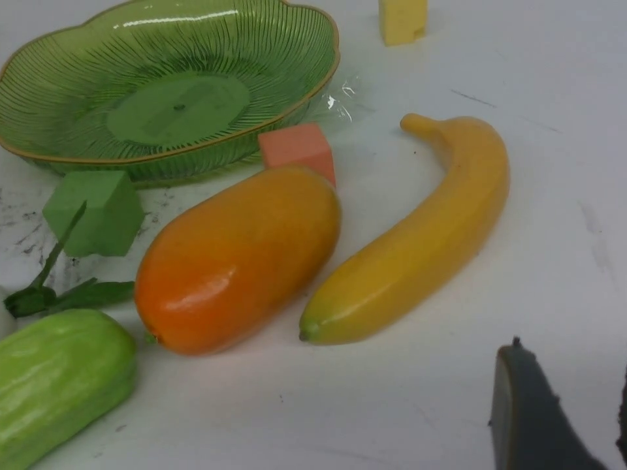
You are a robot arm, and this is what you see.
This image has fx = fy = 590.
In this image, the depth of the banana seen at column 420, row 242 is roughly 27.3 centimeters.
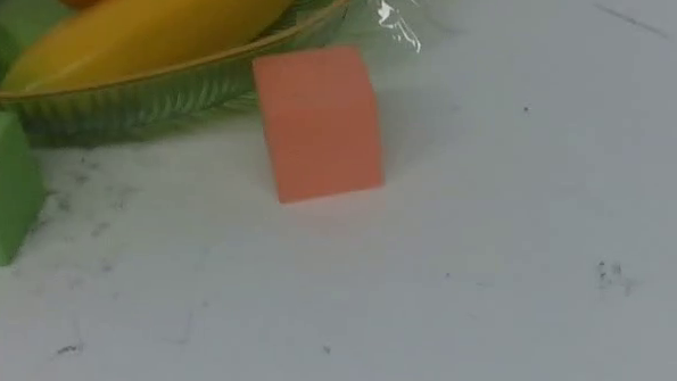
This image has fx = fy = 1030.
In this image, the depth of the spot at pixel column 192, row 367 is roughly 29.2 centimeters.
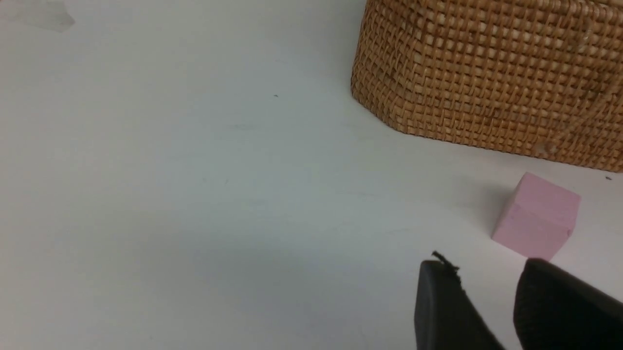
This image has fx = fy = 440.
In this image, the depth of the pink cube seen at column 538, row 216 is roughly 25.2 centimeters.
